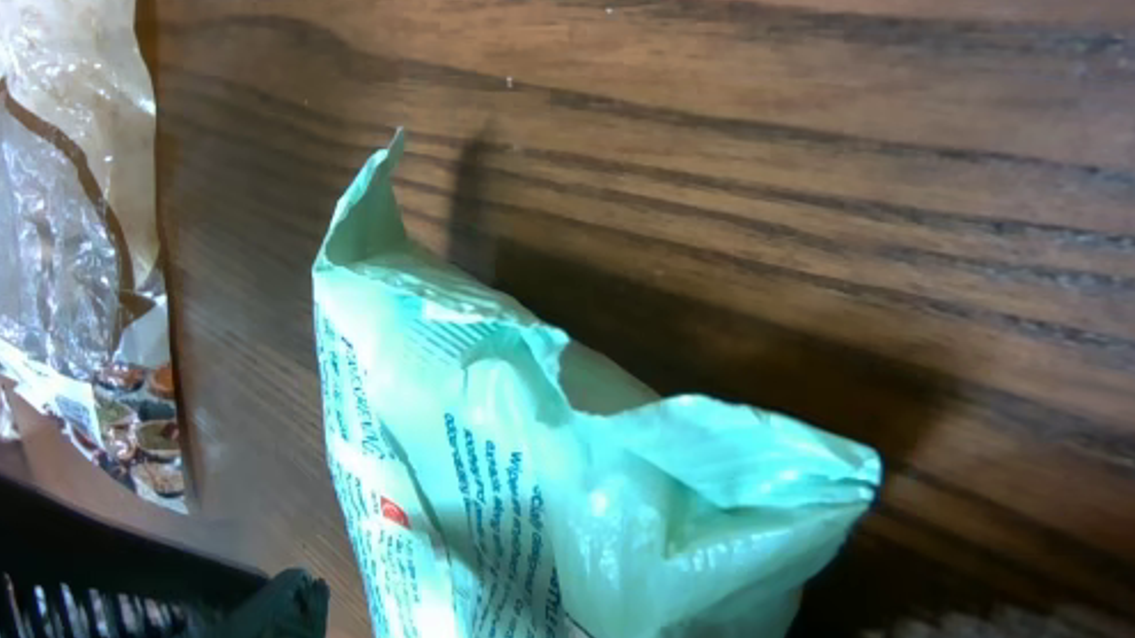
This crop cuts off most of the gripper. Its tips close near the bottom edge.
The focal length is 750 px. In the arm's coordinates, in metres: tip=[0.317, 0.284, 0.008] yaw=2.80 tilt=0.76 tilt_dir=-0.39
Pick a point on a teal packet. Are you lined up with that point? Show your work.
Teal packet: pixel (599, 524)
Where the gripper would land if it went straight down: (543, 611)
Gap right in the image ~ 0.016 m
Gap up in the image ~ 0.027 m
Image right, in the arm's axes = (cos(yaw), sin(yaw)) = (cos(2.80), sin(2.80)) = (-0.942, 0.335)
Image up, in the arm's axes = (-sin(yaw), cos(yaw)) = (-0.335, -0.942)
Move = gap right * image right + gap up * image up = 0.016 * (-0.942, 0.335) + 0.027 * (-0.335, -0.942) = (-0.024, -0.020) m
Goal = tip + move = (0.317, 0.284) + (-0.024, -0.020) = (0.293, 0.264) m
Length of the move = sqrt((-0.024)**2 + (-0.020)**2) = 0.031 m
Lined up (within 0.02 m)? 0.031 >= 0.02, so no
